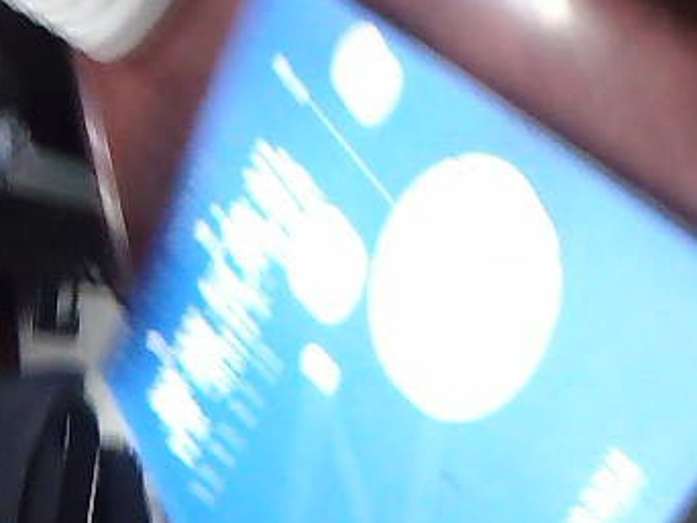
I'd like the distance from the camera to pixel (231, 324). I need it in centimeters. 28.8 centimeters
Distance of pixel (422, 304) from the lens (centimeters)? 21.9 centimeters
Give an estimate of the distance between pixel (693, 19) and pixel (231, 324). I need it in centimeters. 16.1 centimeters
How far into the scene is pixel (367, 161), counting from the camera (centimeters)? 25.1 centimeters
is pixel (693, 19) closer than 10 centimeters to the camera no
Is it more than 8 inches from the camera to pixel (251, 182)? yes
